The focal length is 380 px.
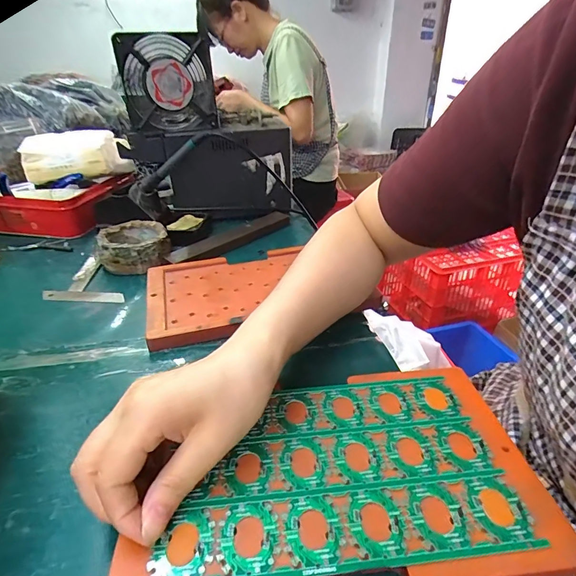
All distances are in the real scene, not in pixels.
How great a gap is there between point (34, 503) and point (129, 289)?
247 millimetres

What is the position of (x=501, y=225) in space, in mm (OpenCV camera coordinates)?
(166, -48, 295)

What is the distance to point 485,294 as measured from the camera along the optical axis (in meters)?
1.211

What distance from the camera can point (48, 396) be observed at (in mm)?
301

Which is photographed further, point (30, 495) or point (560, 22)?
point (30, 495)

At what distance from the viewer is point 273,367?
241 mm

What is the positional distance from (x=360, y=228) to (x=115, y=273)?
0.990ft

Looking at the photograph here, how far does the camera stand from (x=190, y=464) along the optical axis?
205 millimetres

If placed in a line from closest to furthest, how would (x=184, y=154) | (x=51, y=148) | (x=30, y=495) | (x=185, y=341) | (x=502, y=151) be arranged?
(x=30, y=495) → (x=502, y=151) → (x=185, y=341) → (x=184, y=154) → (x=51, y=148)

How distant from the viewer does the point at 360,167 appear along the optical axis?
2.563 meters

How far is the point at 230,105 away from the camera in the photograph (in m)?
1.251

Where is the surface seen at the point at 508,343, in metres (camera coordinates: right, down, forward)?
(0.622, 0.158, 1.067)

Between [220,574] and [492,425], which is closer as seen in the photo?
[220,574]

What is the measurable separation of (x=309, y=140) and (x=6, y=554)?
4.062 ft

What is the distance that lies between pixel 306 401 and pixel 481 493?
12.0 centimetres

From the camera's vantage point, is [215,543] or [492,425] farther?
[492,425]

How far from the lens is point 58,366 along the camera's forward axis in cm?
33.1

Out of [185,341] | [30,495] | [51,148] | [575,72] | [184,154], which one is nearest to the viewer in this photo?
[575,72]

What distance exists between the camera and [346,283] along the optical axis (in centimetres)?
33.0

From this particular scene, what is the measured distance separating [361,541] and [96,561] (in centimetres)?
14.4

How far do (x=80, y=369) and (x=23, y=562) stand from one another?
151 mm

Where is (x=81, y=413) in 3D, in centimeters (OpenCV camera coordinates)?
(-15.7, 9.5, 28.7)

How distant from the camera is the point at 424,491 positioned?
21.9cm
